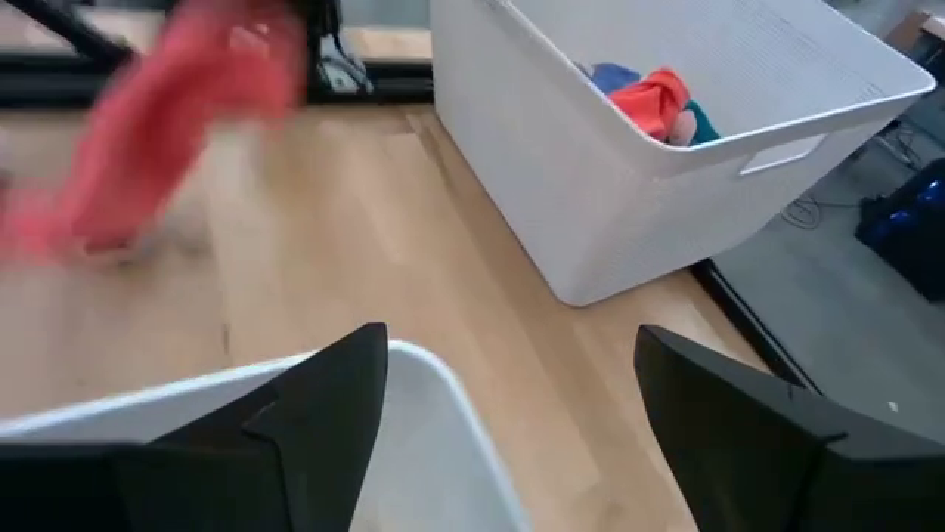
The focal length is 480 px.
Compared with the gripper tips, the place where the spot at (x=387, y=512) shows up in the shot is lower.
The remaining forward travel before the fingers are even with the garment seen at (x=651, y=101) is 12.1 inches.
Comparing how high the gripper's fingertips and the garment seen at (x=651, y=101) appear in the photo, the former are lower.
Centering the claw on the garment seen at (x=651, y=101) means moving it 5.3 inches to the right and 1.8 inches up.
